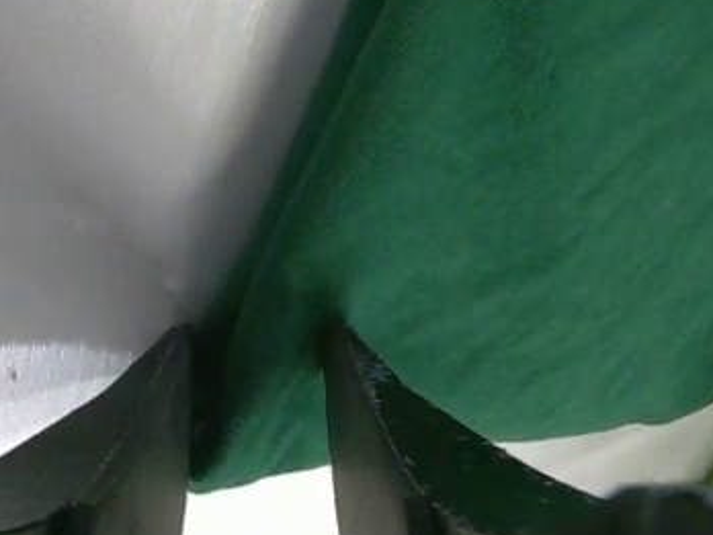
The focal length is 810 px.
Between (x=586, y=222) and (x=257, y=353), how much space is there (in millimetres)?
85

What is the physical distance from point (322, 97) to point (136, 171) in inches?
1.34

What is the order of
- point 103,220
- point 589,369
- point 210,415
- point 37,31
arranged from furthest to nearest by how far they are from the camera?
1. point 589,369
2. point 210,415
3. point 103,220
4. point 37,31

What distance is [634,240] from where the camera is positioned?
0.675ft

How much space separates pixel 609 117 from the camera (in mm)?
168

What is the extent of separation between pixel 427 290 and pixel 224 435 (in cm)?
5.0

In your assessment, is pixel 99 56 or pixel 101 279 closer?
pixel 99 56

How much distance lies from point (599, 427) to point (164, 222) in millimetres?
192

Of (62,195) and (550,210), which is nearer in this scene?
(62,195)

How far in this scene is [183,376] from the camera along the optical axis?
0.121 metres

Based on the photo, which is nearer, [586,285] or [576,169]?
[576,169]

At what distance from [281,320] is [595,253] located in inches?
3.50

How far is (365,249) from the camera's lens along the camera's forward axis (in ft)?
0.478

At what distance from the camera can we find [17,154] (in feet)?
0.347

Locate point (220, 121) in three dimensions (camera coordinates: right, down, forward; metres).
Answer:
(-0.022, -0.023, 0.124)

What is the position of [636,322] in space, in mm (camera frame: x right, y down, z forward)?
(79, 16, 238)

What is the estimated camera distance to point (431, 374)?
0.185 meters

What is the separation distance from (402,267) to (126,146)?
6.1 cm

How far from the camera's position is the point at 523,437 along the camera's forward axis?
0.242 metres

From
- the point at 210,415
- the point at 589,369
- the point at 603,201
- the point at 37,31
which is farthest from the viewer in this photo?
the point at 589,369

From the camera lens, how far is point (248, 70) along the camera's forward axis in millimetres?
121

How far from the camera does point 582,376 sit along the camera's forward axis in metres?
0.237

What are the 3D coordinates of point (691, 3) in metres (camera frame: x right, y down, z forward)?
(0.065, -0.052, 0.163)
